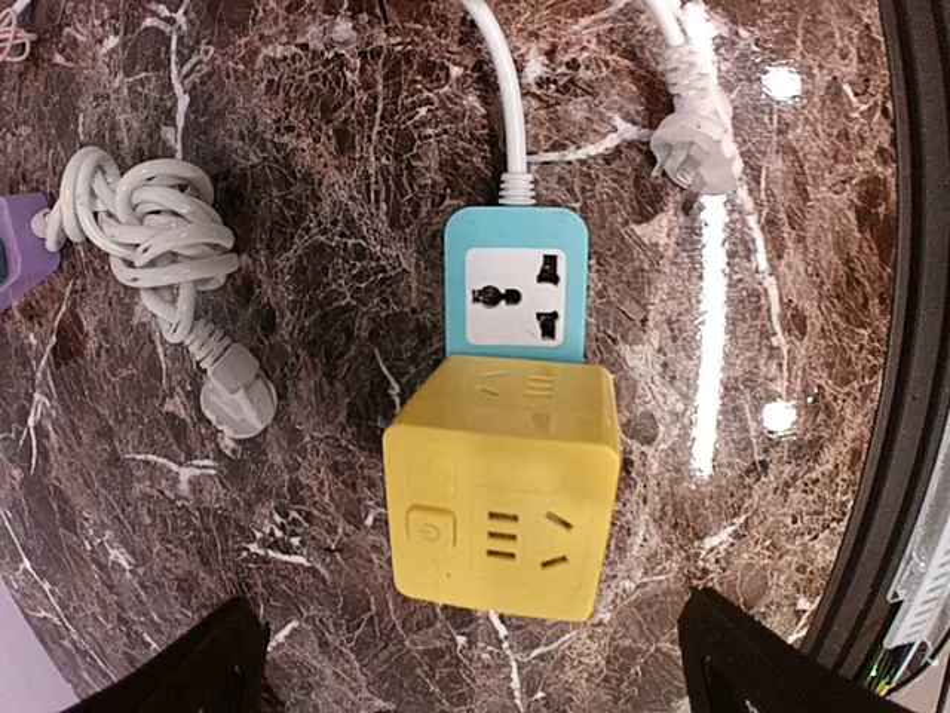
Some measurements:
Express the purple power strip's location in a fingertip-centered frame whose axes match the camera (x right, y down, z forward). Units: mm.
Answer:
(-235, -105, 111)
from the fingertips to the blue extension socket, what's the x, y, z offset in mm? axes are x right, y down, z forward.
Answer:
(15, -87, 76)
